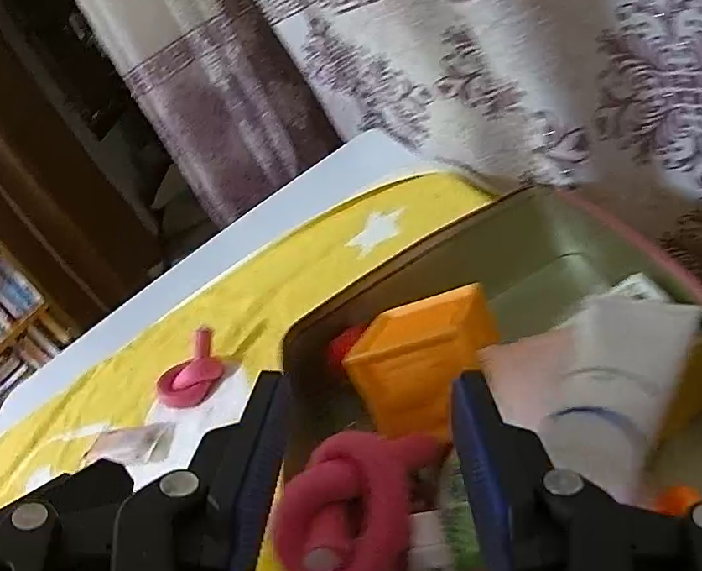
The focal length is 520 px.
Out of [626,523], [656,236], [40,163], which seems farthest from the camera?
[40,163]

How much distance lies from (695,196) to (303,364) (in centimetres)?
27.6

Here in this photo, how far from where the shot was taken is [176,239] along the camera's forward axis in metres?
2.93

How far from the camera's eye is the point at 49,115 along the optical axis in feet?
7.34

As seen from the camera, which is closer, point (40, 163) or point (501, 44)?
point (501, 44)

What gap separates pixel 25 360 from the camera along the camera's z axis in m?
1.58

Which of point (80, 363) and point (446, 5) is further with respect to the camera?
point (80, 363)

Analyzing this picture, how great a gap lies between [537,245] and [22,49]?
3.19 meters

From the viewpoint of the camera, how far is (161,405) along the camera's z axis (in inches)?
16.73

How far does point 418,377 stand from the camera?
0.21 m

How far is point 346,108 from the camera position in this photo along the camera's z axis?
777 millimetres

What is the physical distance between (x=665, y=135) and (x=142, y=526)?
12.94 inches

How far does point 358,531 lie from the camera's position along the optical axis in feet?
0.53

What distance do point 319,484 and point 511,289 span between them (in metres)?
0.17

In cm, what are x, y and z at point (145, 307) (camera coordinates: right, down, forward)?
(-27.3, 3.2, 64.7)

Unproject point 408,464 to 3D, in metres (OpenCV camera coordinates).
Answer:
(0.020, 0.065, 0.179)

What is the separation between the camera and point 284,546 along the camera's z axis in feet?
0.53

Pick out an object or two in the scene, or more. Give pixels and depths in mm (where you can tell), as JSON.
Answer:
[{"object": "knotted pink rope", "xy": [351, 508]}, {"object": "white tube", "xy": [619, 382], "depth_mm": 121}]
